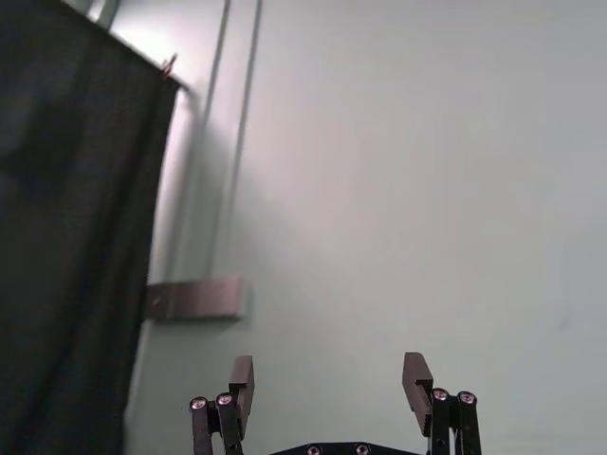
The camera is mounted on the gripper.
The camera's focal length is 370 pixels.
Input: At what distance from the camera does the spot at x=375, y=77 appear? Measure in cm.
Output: ~91 cm
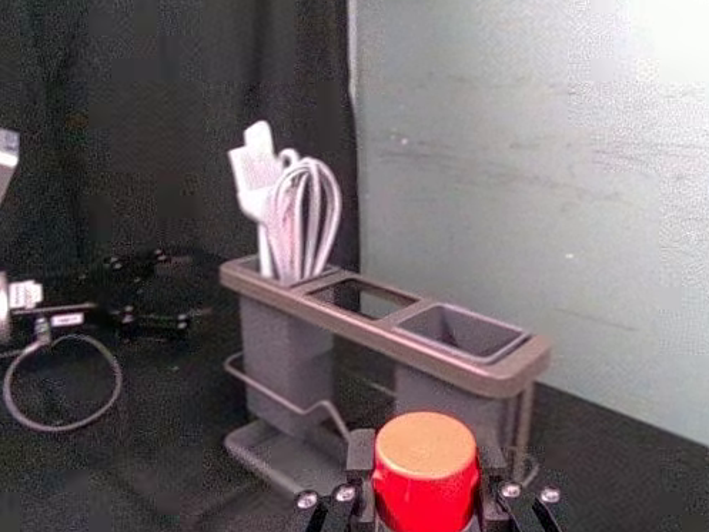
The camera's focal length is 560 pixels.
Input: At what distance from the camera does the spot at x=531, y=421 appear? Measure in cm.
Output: ~51 cm
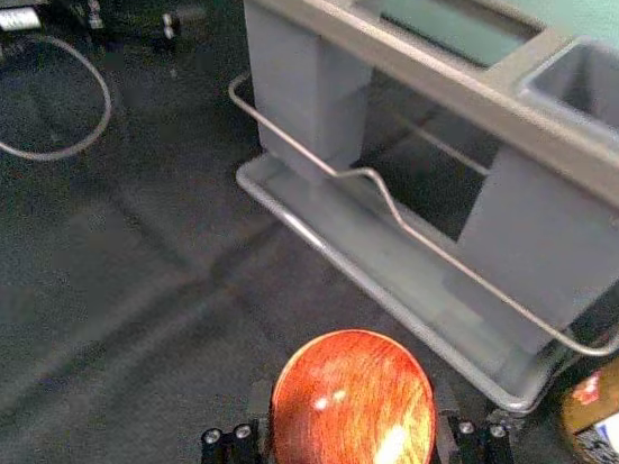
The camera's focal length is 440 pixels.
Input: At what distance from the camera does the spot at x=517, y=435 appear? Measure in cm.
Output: ~23 cm
